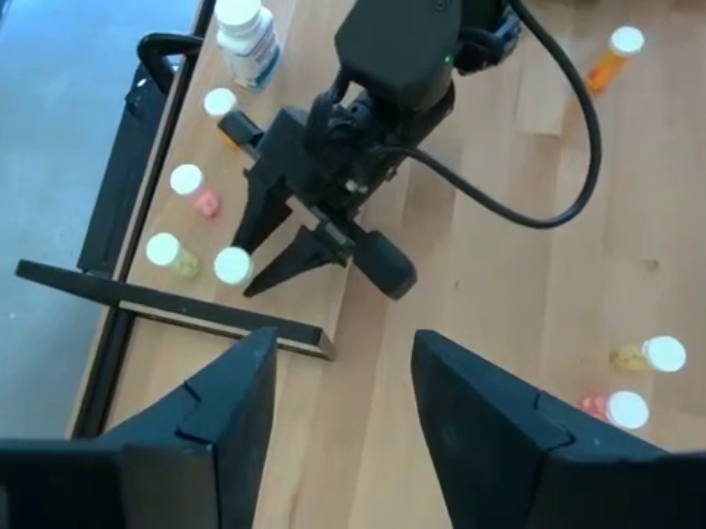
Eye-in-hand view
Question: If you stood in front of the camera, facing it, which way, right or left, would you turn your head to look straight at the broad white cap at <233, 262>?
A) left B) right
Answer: B)

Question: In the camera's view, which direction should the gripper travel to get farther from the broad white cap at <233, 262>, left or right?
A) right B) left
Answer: A)

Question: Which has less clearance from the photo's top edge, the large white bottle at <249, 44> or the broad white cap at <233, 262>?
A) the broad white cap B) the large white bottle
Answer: B)

